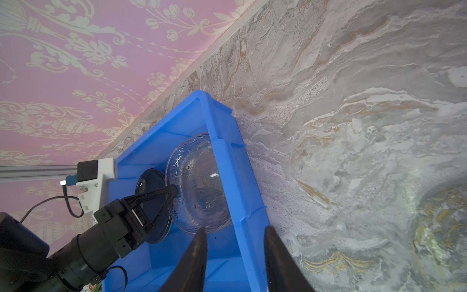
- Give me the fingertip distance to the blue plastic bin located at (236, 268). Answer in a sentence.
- From the fingertips, the distance to the blue plastic bin located at (236, 268) comes to 188 millimetres.
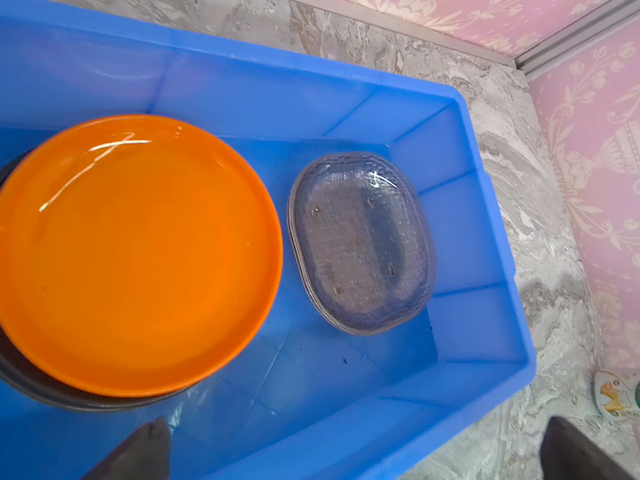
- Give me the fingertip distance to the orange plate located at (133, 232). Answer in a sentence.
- From the fingertips, the distance to the orange plate located at (133, 232) comes to 192 millimetres.
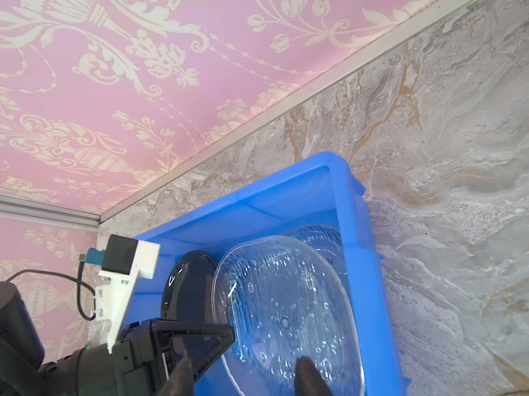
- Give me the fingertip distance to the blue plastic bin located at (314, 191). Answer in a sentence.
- From the fingertips, the distance to the blue plastic bin located at (314, 191) comes to 194 millimetres.
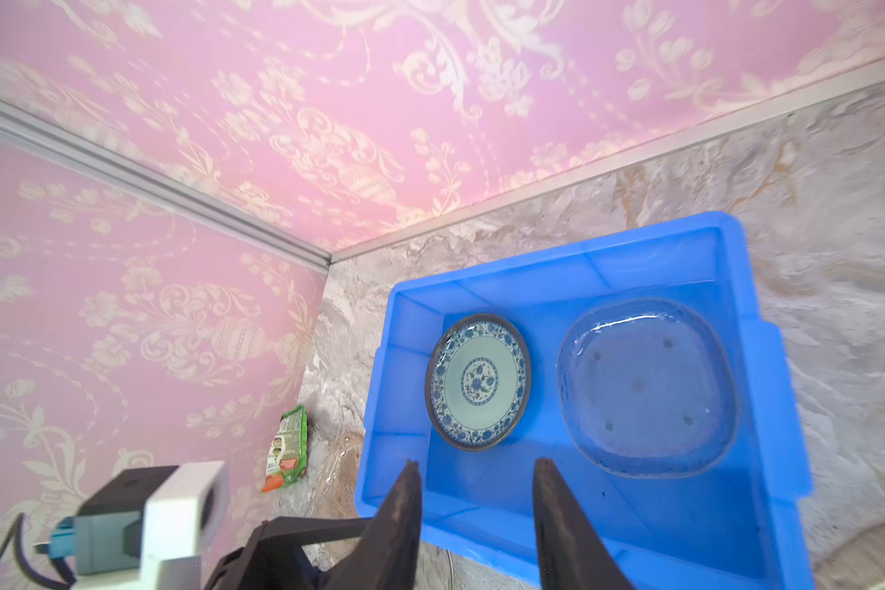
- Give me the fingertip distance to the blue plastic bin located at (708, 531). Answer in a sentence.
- From the fingertips, the distance to the blue plastic bin located at (708, 531) comes to 270 millimetres.
